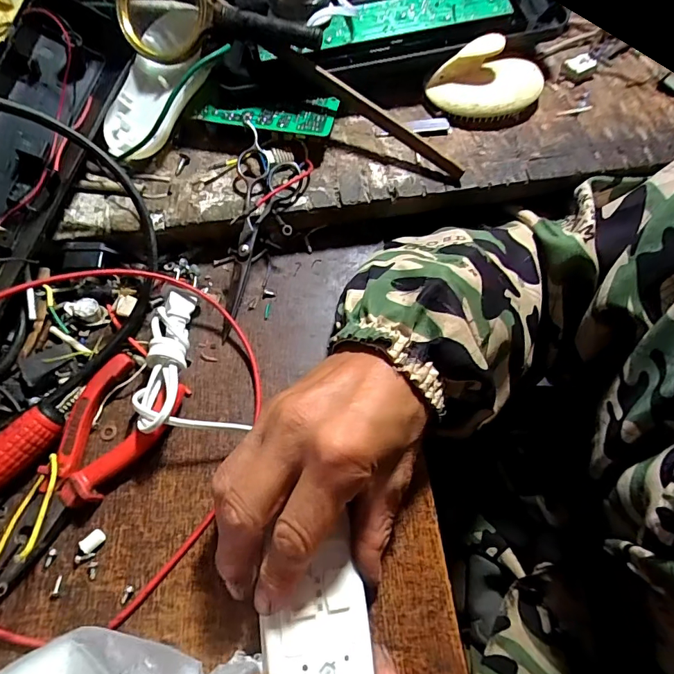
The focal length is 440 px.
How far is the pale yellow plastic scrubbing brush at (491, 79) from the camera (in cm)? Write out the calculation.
Opposite edges: (429, 101), (505, 37)
Real span across the view ≈ 7.6 cm
Apparent span = √((505 − 429)² + (101 − 37)²) = 99 px
Depth = focal length × real span ÷ apparent span = 440 × 7.6 ÷ 99 = 33.8 cm
